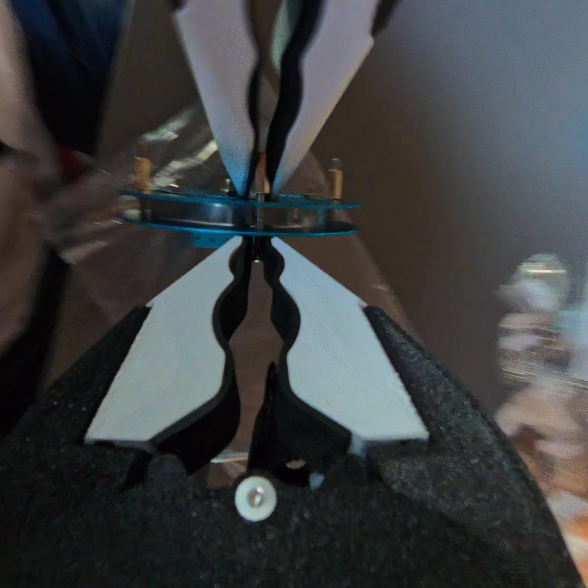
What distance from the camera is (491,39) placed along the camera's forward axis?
0.944ft

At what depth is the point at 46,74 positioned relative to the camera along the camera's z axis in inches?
12.26

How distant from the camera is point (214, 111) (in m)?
0.11

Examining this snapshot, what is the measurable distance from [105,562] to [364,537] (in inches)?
1.34

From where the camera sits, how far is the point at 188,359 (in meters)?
0.08

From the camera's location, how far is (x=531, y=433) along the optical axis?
1.150 feet

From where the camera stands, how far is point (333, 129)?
253 millimetres

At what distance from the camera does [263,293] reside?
0.25m

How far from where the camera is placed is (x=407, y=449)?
6.6cm

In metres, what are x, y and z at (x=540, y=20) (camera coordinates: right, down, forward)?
(0.199, -0.228, 0.301)

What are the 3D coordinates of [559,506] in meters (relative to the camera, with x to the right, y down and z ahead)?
(0.242, 0.196, 0.373)

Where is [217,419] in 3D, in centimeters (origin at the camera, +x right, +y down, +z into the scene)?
(-1.6, 2.5, 7.1)

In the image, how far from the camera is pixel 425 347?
303 millimetres
